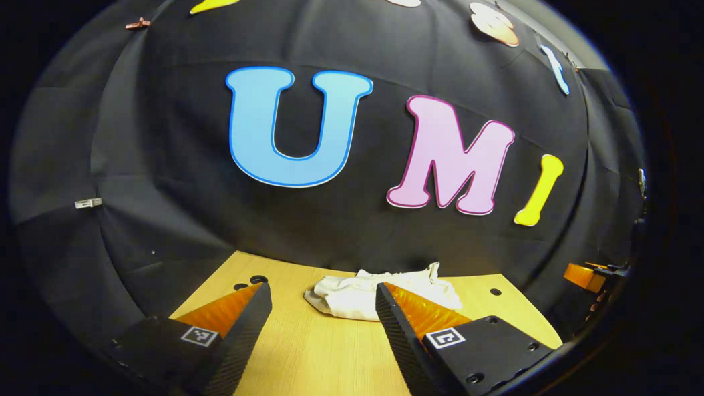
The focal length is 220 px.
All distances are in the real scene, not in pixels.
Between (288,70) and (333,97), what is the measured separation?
0.133 metres

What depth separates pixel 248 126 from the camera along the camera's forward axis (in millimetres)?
428

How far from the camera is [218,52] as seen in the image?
345mm

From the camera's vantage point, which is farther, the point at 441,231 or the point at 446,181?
the point at 441,231

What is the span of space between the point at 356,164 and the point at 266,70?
1.105 ft

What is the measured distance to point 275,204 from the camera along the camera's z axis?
1.745ft

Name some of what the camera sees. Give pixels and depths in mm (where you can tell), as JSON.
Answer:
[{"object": "bundled white garment", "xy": [360, 292], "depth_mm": 533}, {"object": "pale wooden desk", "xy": [313, 360]}]

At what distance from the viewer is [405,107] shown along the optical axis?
440mm

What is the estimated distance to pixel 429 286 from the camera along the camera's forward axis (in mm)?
610

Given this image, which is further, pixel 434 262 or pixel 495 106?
pixel 434 262

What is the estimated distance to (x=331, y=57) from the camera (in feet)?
1.281

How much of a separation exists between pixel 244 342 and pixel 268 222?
0.529m

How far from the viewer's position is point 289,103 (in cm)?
42.1

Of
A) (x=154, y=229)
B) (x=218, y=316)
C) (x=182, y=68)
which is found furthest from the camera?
(x=154, y=229)

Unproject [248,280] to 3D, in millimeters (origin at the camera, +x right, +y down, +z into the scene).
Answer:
(-298, 285, 540)

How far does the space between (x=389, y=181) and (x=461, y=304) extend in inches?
19.93

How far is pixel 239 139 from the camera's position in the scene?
437 mm

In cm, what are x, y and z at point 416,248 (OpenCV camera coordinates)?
(19.4, 16.8, 60.1)
